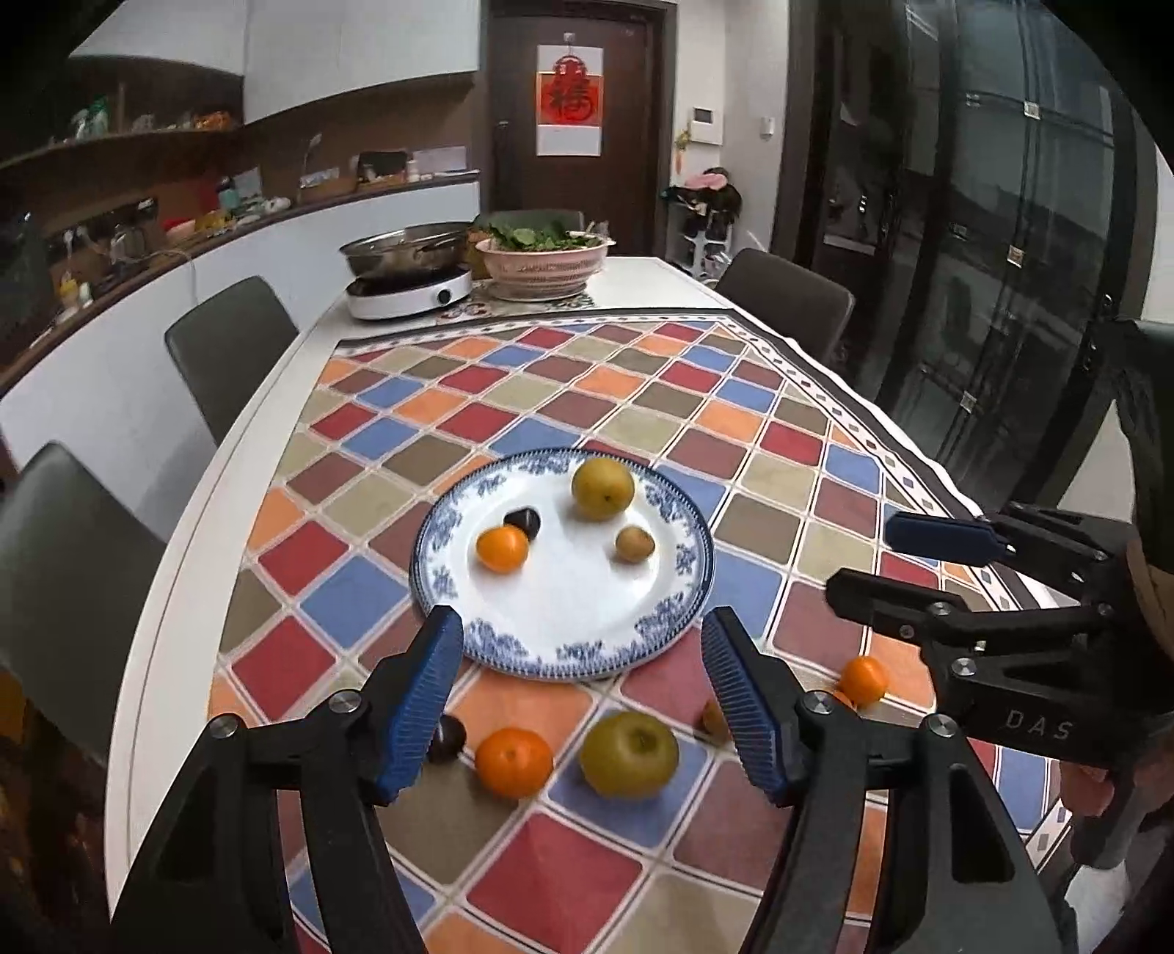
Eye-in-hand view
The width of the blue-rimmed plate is 0.216 m.
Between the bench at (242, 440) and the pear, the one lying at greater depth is the bench.
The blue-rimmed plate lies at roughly 0.265 m from the camera.
